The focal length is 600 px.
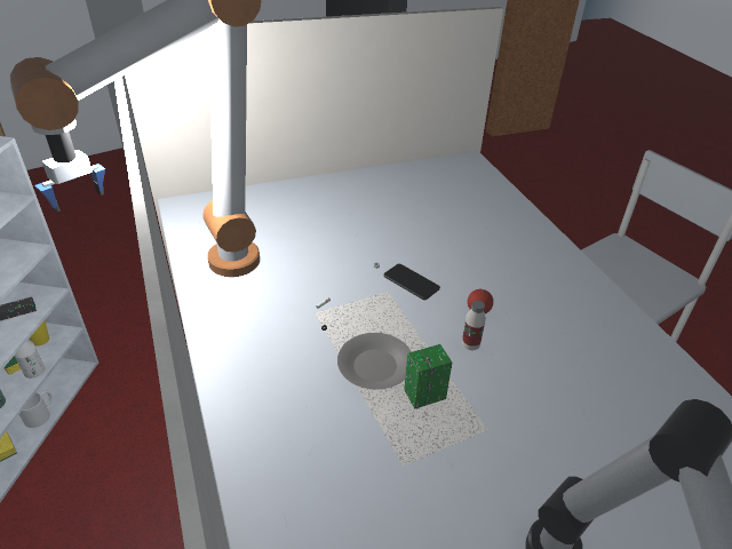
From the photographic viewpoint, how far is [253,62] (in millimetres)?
1786

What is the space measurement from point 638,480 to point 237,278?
3.766 ft

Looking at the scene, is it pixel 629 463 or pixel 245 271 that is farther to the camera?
pixel 245 271

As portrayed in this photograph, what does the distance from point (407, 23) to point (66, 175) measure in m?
1.10

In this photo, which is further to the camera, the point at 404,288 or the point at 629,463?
the point at 404,288

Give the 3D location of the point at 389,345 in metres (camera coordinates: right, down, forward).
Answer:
(0.057, 0.173, 1.459)

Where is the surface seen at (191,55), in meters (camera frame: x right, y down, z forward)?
(-0.484, -0.610, 1.718)

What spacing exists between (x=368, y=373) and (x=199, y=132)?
0.95m

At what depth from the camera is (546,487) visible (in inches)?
46.52

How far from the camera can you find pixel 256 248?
1.71 meters

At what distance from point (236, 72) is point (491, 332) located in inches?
33.98

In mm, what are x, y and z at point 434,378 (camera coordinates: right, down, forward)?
(146, 221, 1281)

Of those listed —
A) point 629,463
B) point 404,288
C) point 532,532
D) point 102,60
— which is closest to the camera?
point 629,463

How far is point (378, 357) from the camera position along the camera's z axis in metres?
1.44

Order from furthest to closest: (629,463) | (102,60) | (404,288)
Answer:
(404,288) → (102,60) → (629,463)

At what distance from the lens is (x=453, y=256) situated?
1.76 meters

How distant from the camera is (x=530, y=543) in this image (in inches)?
41.75

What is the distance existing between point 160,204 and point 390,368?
97.1cm

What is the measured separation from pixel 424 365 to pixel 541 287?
0.56 metres

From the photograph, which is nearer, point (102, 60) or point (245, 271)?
point (102, 60)

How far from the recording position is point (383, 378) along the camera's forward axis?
4.560 ft

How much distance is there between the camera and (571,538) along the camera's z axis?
95.7 centimetres

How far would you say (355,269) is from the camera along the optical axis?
1.70 metres
